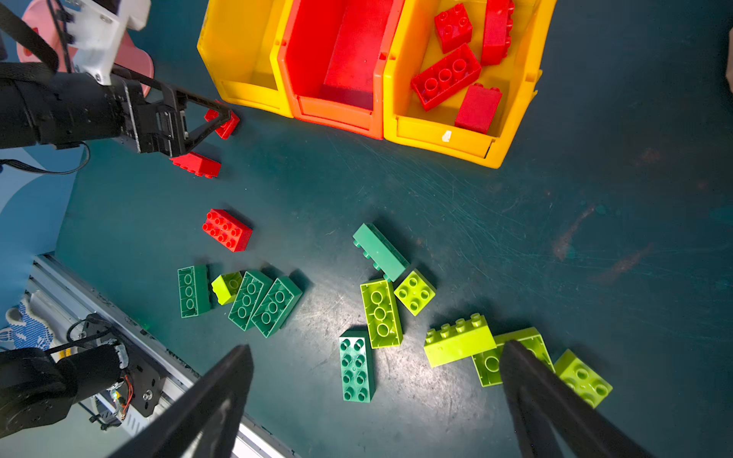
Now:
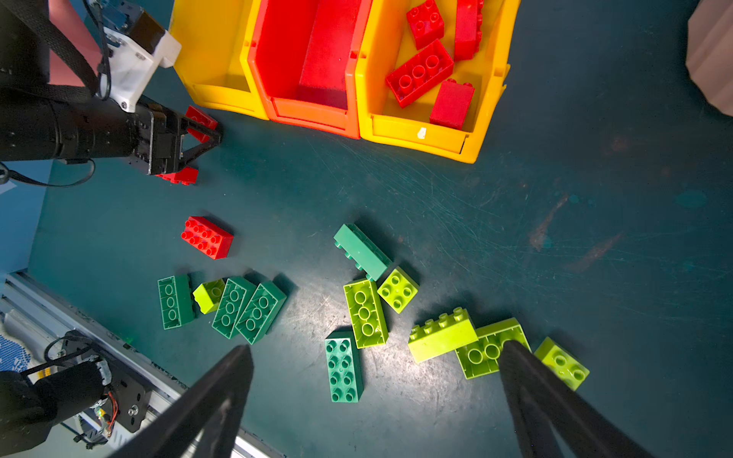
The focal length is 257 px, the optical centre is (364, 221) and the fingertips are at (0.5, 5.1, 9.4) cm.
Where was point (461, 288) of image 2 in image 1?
[479, 294]
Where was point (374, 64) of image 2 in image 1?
[402, 66]
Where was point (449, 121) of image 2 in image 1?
[475, 125]
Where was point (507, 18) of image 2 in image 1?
[541, 23]
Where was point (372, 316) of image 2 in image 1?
[388, 317]
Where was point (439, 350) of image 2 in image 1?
[456, 355]
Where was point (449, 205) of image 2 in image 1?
[470, 209]
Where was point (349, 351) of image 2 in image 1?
[363, 350]
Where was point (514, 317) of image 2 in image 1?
[534, 327]
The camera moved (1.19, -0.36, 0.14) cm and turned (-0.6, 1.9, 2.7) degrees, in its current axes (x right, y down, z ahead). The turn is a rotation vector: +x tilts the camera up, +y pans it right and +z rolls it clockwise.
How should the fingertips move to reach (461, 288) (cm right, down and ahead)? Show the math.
Same point in image 1: (479, 294)
Lens distortion: small
With the camera's turn undone = (479, 294) rotated by (0.6, -1.9, -2.7) degrees = (472, 285)
Disparity in x = 472 - 461 = 11 px
Pixels from centre = 472 - 364 = 108 px
Depth = (focal length · move right - pixels from centre · move ahead) / disparity = (257 · 1.19 - 108 · 0.14) / 11 = (305.83 - 15.12) / 11 = 290.71 / 11 = 26.4 cm
Right of the camera ≈ 10.0 cm
Down from the camera ≈ 6.4 cm
From the fingertips = (right, down, depth) - fingertips = (10.0, 6.4, 26.4) - (0.5, 5.1, 9.4) = (9.5, 1.3, 17.0) cm
Between the fingers? no
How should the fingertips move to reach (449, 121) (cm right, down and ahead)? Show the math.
Same point in image 1: (475, 125)
Lens distortion: small
With the camera's turn undone = (475, 125) rotated by (0.6, -1.9, -2.7) degrees = (461, 118)
Disparity in x = 461 - 449 = 12 px
Pixels from centre = 461 - 364 = 97 px
Depth = (focal length · move right - pixels from centre · move ahead) / disparity = (257 · 1.19 - 97 · 0.14) / 12 = (305.83 - 13.58) / 12 = 292.25 / 12 = 24.4 cm
Right of the camera ≈ 8.1 cm
Down from the camera ≈ -8.8 cm
From the fingertips = (right, down, depth) - fingertips = (8.1, -8.8, 24.4) - (0.5, 5.1, 9.4) = (7.6, -13.9, 15.0) cm
Between the fingers? no
